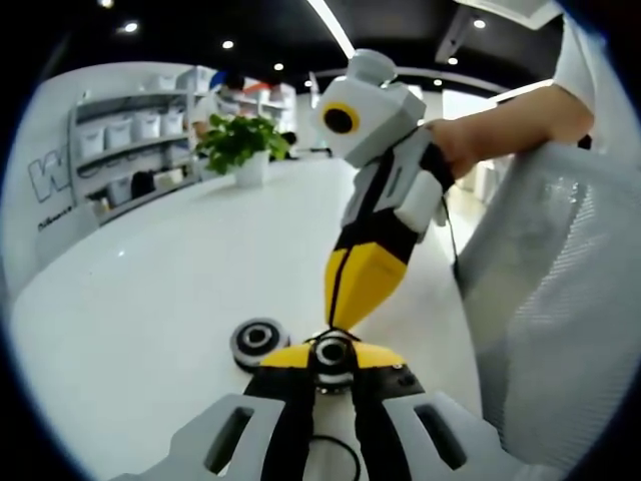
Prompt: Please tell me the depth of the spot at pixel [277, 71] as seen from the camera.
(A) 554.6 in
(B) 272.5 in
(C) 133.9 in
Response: C

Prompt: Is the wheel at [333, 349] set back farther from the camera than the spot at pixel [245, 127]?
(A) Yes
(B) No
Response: B

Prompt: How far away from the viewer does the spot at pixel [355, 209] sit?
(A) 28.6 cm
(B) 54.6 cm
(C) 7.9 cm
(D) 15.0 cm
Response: D

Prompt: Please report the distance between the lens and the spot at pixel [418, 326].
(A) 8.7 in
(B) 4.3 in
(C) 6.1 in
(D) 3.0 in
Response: C

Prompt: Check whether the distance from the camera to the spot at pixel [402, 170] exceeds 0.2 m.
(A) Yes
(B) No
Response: B

